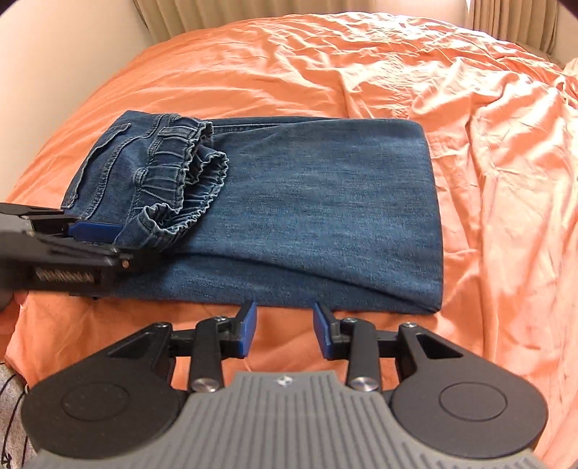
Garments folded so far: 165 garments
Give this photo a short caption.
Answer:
Robot grippers folding a denim garment
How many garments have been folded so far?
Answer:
165 garments
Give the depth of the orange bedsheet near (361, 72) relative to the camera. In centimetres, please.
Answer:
Somewhere near 36.7 cm.
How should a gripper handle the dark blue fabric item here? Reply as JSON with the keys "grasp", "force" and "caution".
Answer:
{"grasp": "pinch a free edge or corner of the fabric", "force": "firm enough that it does not slip", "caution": "avoid catching the sheet underneath"}
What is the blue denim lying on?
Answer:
an orange sheet
